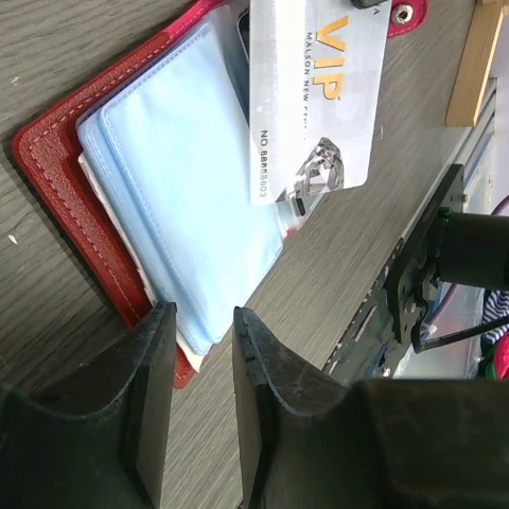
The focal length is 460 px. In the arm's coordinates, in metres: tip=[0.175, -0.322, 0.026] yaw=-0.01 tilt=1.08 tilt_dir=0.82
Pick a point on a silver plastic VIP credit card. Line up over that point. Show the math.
Silver plastic VIP credit card: at (316, 37)
Where the gripper would land: (190, 310)
Offset right in the picture ≈ 0.036 m
Offset up in the picture ≈ 0.088 m
Picture right, in the arm's axes = (cos(yaw), sin(yaw)) = (cos(-0.01), sin(-0.01)) = (1.000, -0.010)
Picture up, in the arm's axes = (-sin(yaw), cos(yaw)) = (0.010, 1.000)
Move = offset right * picture right + offset up * picture up = 0.036 * (1.000, -0.010) + 0.088 * (0.010, 1.000) = (0.037, 0.088) m
Goal = tip + move = (0.175, -0.322) + (0.037, 0.088) = (0.212, -0.234) m
Length of the move = sqrt(0.037^2 + 0.088^2) = 0.095 m
Lined up to begin with (within 0.02 m)? 0.095 >= 0.02, so no
